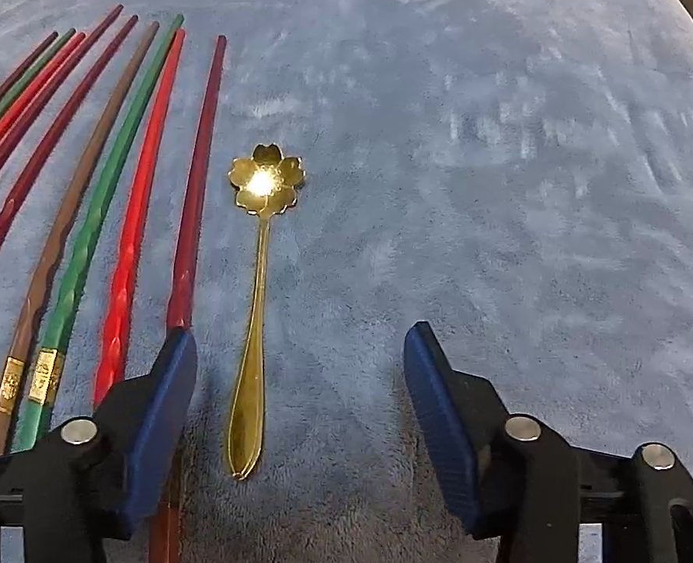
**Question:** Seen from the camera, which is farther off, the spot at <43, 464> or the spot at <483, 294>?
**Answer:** The spot at <483, 294>

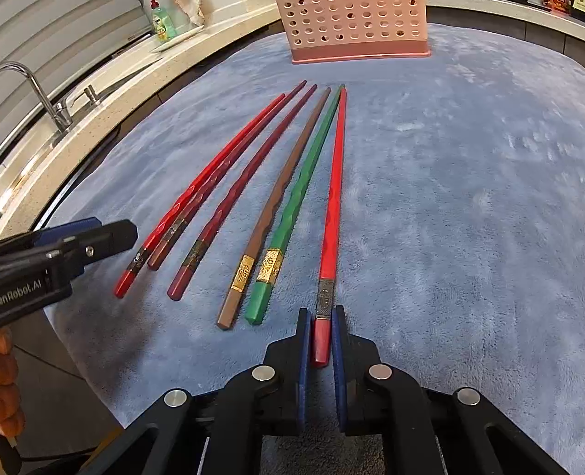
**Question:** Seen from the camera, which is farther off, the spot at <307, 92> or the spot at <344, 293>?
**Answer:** The spot at <307, 92>

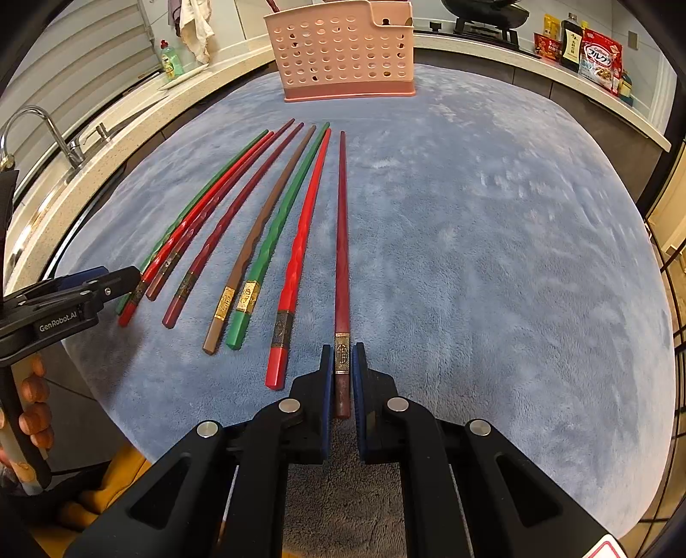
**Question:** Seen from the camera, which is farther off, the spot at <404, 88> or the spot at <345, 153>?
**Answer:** The spot at <404, 88>

